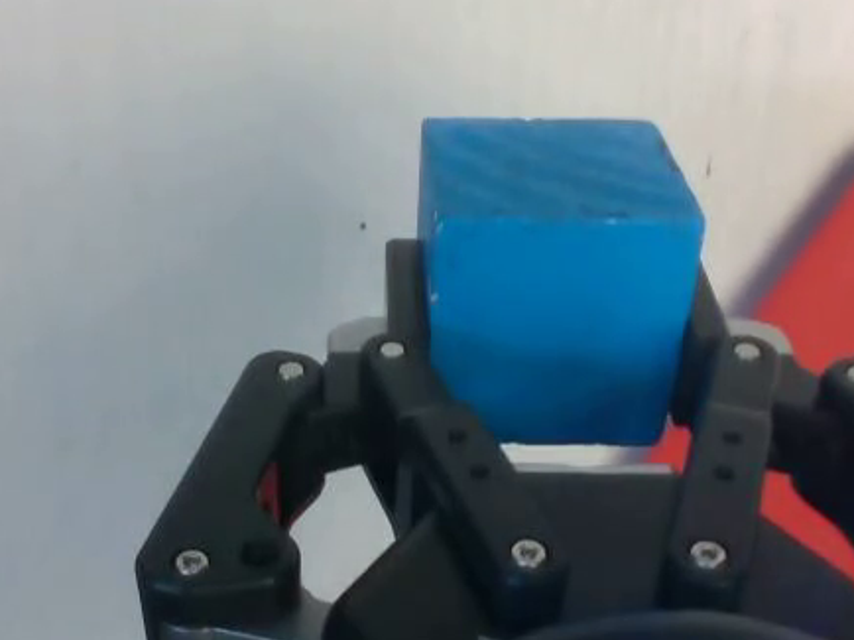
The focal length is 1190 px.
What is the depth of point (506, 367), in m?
0.195
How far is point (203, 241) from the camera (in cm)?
41.1
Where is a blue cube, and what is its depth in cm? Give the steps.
Pixel: (561, 225)
Edge pixels: (427, 280), (694, 283)
Apparent size = sqrt((694 - 427)^2 + (283 - 280)^2) = 267 px
True size ≈ 4.1 cm
Depth = focal length * true size / apparent size = 1190 * 4.1 / 267 = 18.3 cm
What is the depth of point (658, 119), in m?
0.380
